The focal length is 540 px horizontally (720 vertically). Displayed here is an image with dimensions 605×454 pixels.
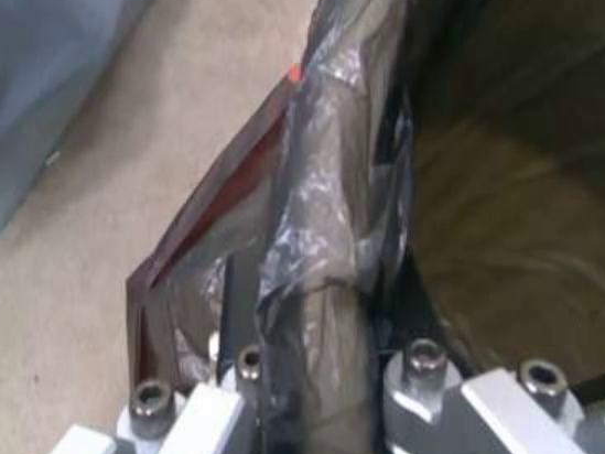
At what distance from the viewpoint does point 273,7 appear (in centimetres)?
91.4

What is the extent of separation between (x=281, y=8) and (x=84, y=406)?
611 mm

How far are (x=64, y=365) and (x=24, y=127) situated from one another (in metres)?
0.22

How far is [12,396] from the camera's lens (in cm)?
47.4

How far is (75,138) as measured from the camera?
68.6 cm

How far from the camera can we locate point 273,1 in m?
0.92

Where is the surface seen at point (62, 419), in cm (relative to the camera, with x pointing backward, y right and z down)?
(-47.1, -21.8, 13.1)

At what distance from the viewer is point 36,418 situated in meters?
0.47

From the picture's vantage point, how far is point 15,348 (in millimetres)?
501

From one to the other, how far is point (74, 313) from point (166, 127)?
0.824 ft

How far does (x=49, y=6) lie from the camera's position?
0.50 meters

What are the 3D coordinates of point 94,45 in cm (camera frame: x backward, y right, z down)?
(-55.9, -22.4, -14.6)

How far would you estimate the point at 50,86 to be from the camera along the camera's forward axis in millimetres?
515

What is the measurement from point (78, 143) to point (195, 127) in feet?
0.50

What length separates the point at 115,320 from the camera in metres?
0.54

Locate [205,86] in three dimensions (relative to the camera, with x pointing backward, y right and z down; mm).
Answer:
(-771, -142, -152)
